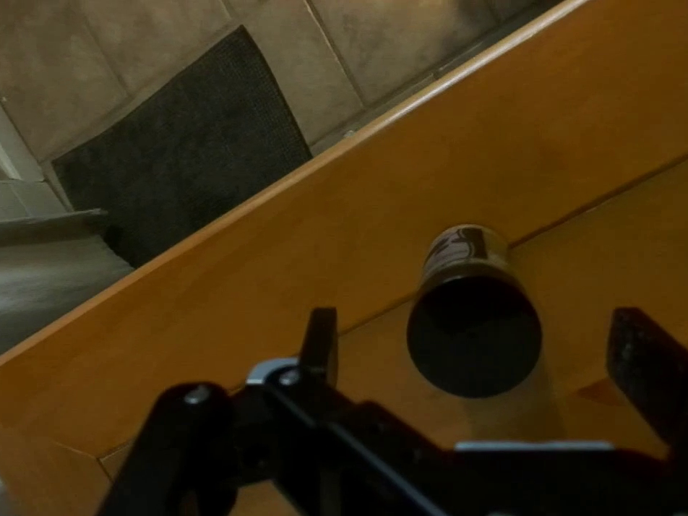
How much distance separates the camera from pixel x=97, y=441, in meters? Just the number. 0.344
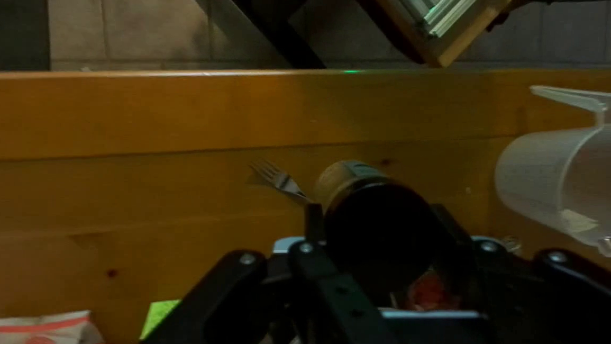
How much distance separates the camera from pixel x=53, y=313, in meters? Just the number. 0.408
